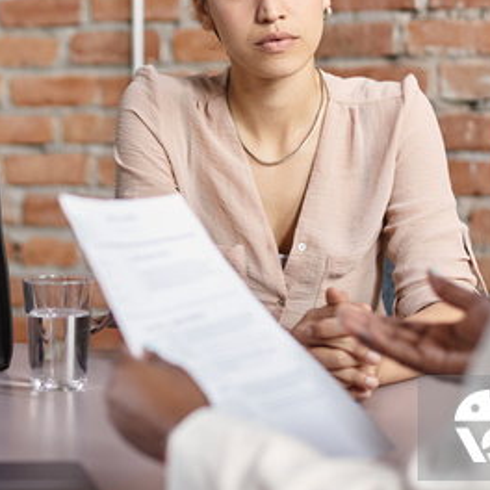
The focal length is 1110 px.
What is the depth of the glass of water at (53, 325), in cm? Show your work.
Endpoints: (54, 275), (59, 389)
Real size ~ 13.0 cm
Size in the image = sqrt((59 - 54)**2 + (389 - 275)**2) = 114 px
Distance from the camera = focal length * real size / size in the image = 1110 * 13.0 / 114 = 126.6 cm
